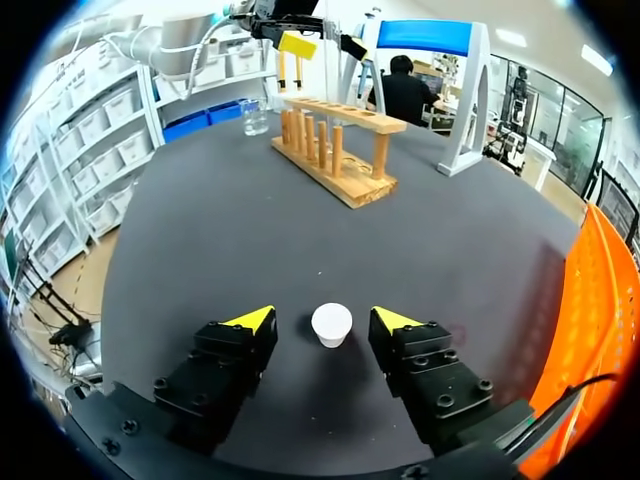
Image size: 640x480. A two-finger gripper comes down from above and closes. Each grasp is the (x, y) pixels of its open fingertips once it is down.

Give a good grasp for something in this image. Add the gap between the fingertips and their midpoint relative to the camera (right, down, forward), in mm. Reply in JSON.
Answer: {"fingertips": [[296, 332], [366, 331]], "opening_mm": 43, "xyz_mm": [4, 61, 120]}

